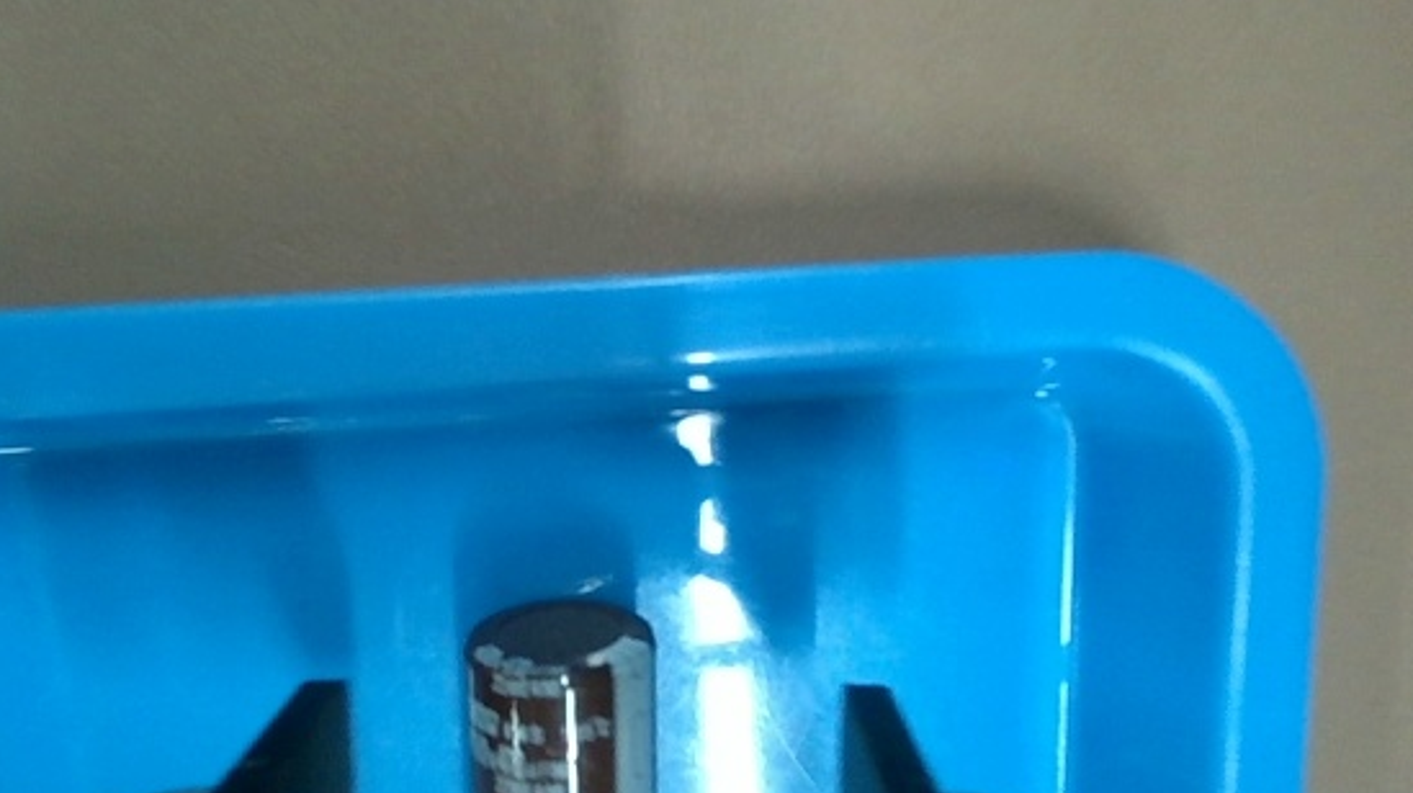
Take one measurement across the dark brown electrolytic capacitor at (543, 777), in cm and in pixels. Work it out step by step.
Real span ≈ 2.8 cm
Edge pixels: (470, 779), (655, 775)
Span in the image = √((655 - 470)² + (779 - 775)²) = 185 px
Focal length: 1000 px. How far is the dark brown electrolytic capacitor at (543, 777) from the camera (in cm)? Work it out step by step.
Depth = focal length · real span / span in the image = 1000 · 2.8 / 185 = 15.1 cm
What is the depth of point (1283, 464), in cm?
14.4
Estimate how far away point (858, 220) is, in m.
0.164
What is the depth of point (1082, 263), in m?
0.135
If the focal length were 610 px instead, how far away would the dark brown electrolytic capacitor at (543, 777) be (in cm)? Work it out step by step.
Depth = focal length · real span / span in the image = 610 · 2.8 / 185 = 9.2 cm
